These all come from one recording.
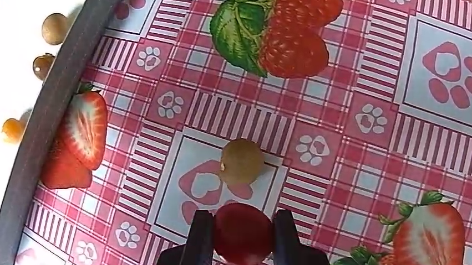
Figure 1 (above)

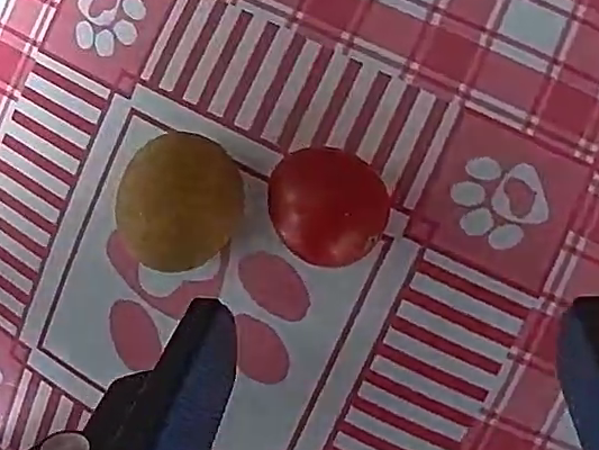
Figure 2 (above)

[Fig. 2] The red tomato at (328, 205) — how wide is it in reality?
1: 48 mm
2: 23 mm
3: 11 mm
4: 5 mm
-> 2
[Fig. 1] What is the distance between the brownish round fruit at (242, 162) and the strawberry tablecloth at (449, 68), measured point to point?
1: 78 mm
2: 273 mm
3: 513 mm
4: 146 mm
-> 4
